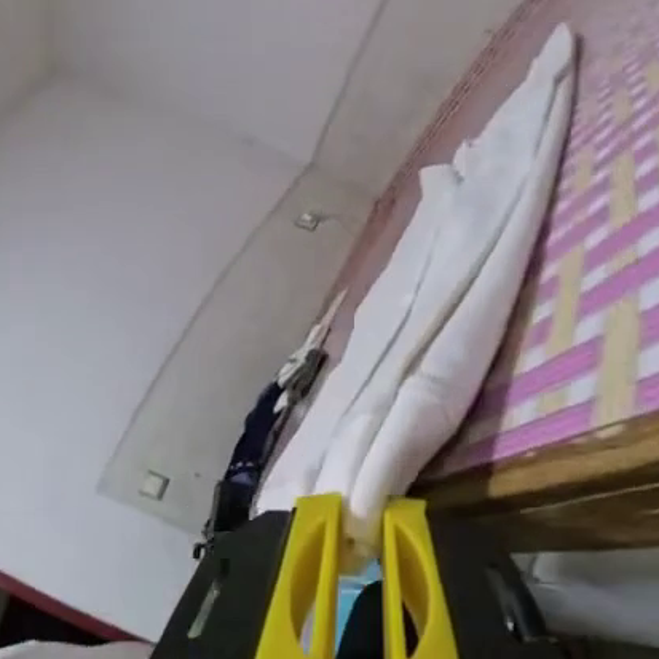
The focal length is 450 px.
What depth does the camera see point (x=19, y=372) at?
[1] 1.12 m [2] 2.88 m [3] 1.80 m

3

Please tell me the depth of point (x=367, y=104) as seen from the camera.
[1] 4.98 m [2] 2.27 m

2

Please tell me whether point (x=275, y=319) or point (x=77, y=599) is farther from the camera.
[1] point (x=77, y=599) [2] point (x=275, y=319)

2

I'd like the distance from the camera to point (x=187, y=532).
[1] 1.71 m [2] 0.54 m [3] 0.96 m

1

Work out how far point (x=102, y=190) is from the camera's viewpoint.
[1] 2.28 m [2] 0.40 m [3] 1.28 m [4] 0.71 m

1

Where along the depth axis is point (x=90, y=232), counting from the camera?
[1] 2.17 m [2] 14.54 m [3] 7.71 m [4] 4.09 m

1

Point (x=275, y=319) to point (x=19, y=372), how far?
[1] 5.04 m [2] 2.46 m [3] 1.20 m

3

